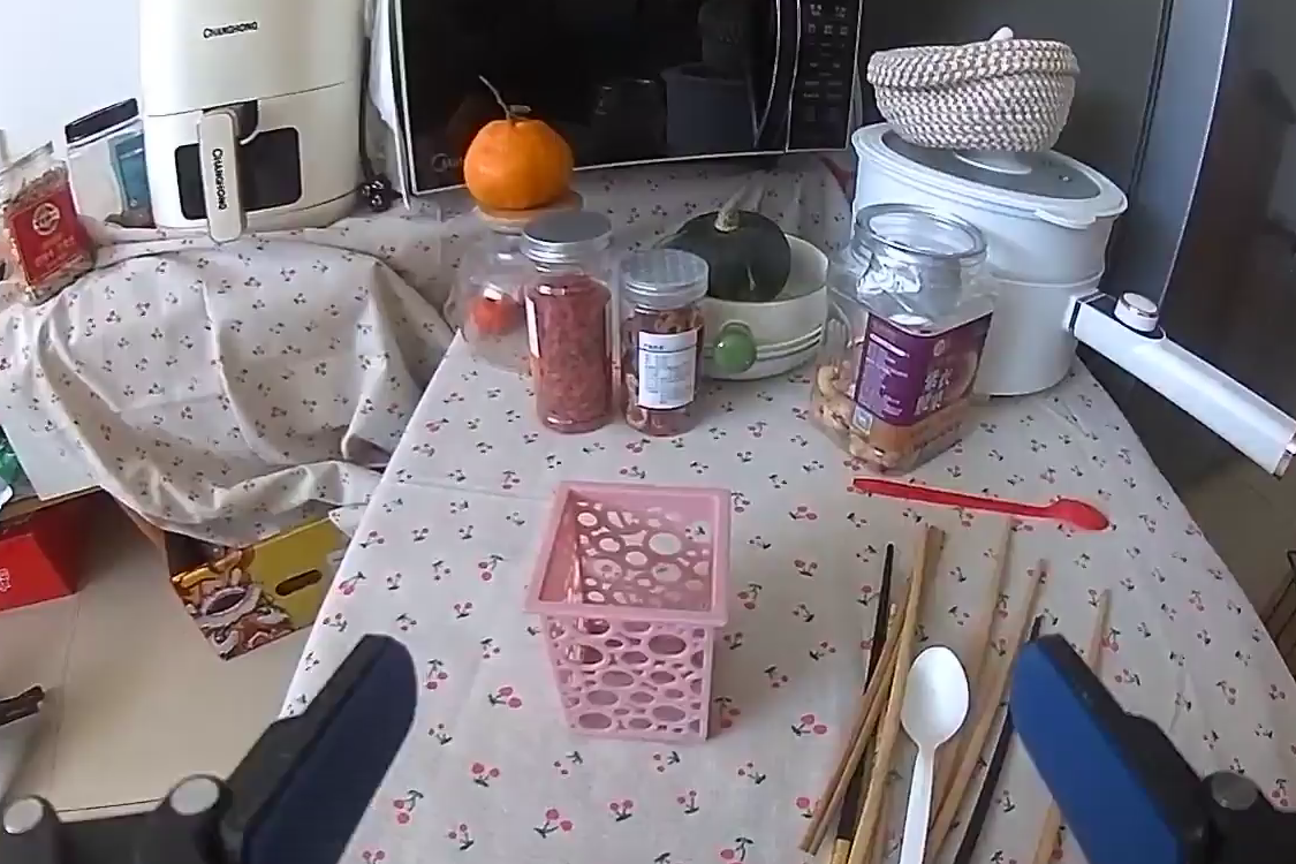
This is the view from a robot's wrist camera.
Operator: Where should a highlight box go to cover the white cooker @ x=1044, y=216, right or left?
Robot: Right.
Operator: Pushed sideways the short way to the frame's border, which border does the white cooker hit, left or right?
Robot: Right.
